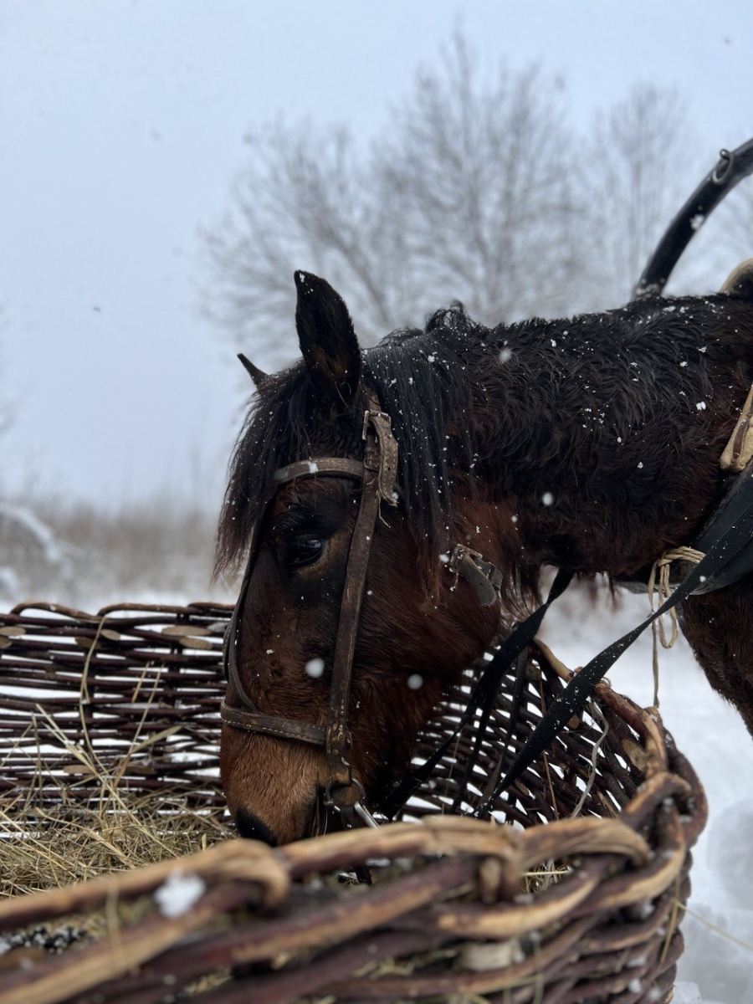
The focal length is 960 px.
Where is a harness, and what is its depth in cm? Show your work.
Pixel: (350, 616)
Endpoints: (325, 802), (388, 417)
Apparent size = √((388 - 325)² + (802 - 417)²) = 390 px
True size ≈ 43.1 cm
Distance = focal length · true size / apparent size = 960 · 43.1 / 390 = 106.1 cm
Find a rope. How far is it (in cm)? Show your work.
Pixel: (664, 593)
Endpoints: (654, 706), (674, 547)
Apparent size = √((674 - 654)² + (706 - 547)²) = 160 px
True size ≈ 18.9 cm
Distance = focal length · true size / apparent size = 960 · 18.9 / 160 = 113.4 cm
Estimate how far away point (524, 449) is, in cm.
110.8
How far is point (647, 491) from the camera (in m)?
1.117
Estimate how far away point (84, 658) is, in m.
1.459
